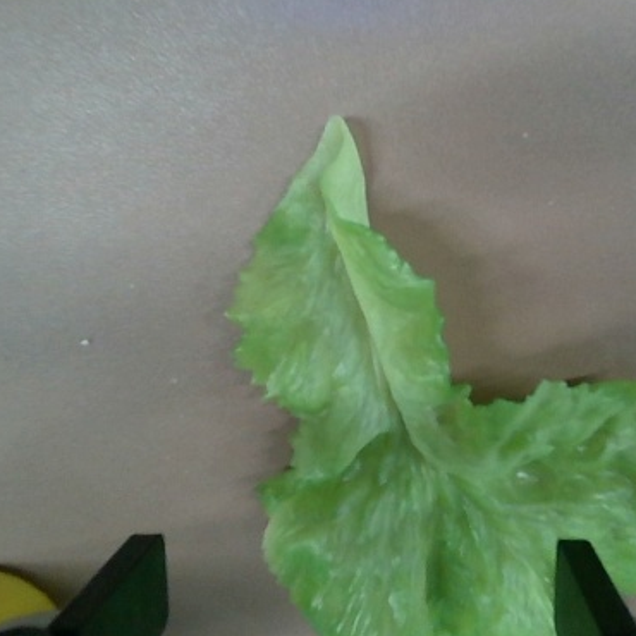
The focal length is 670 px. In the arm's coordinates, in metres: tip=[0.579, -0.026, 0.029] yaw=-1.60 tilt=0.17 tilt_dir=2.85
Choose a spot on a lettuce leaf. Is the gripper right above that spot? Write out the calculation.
Lettuce leaf: at (423, 489)
Spot straight below the gripper: (372, 513)
Offset right in the image ~ 0.014 m
Offset up in the image ~ 0.006 m
Image right, in the arm's axes = (cos(yaw), sin(yaw)) = (cos(-1.60), sin(-1.60)) = (-0.029, -1.000)
Image up, in the arm's axes = (-sin(yaw), cos(yaw)) = (1.000, -0.029)
Move = offset right * image right + offset up * image up = 0.014 * (-0.029, -1.000) + 0.006 * (1.000, -0.029) = (0.006, -0.014) m
Goal = tip + move = (0.579, -0.026) + (0.006, -0.014) = (0.585, -0.040) m
Length of the move = sqrt(0.006**2 + (-0.014)**2) = 0.015 m
Lined up (within 0.02 m)? 0.015 < 0.02, so yes
